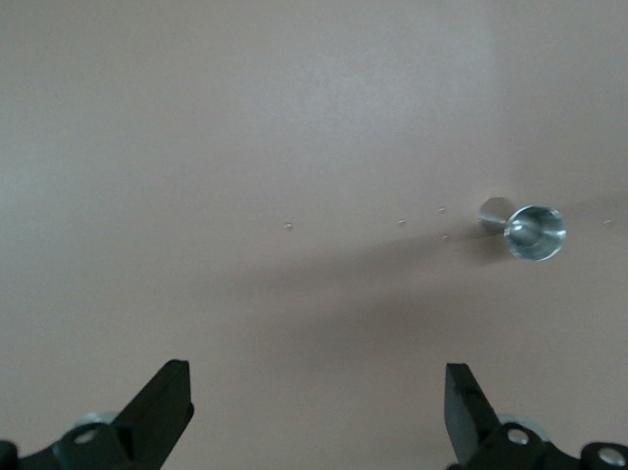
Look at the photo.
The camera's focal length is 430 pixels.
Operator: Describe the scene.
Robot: A shiny metal object with a cup-shaped open end sits on a plain, pale surface with a few small clear droplets or specks nearby. Two black gripper fingers reach in from the bottom corners, and soft shadows fall across the surface.
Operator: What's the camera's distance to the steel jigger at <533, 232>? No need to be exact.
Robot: 40cm.
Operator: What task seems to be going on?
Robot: The gripper may be about to pick up the metal object, though it isn't holding it yet.
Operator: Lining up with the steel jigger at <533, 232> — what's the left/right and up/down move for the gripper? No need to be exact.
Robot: 19cm right; 2cm up.
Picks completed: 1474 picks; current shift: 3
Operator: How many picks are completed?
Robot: 1474 picks
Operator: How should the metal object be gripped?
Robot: Gently around its narrow middle.
